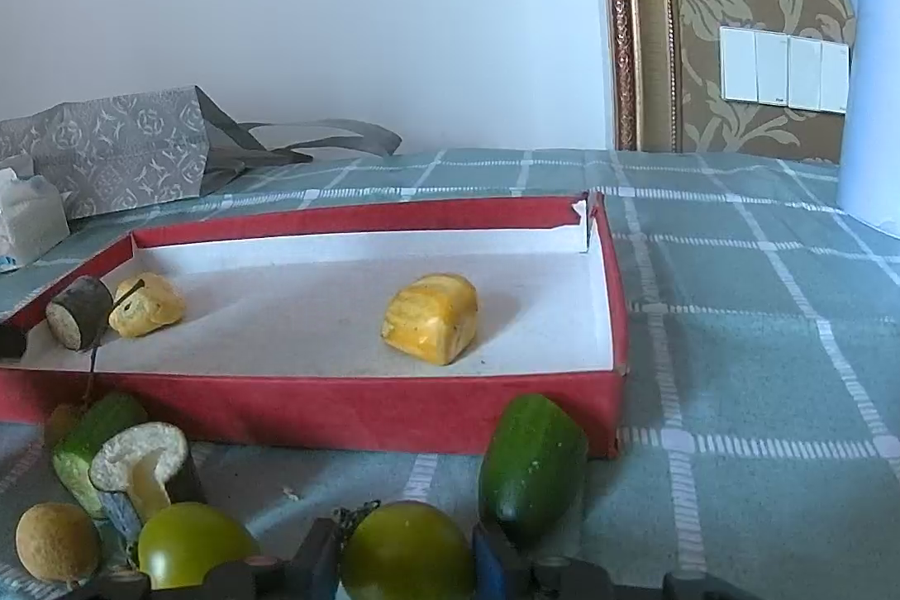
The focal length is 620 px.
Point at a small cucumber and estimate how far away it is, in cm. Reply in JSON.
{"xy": [530, 474], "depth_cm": 16.7}
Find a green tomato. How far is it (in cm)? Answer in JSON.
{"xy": [407, 564], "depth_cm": 13.0}
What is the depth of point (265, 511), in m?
0.20
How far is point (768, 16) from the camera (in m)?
0.53
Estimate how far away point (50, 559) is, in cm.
16.9
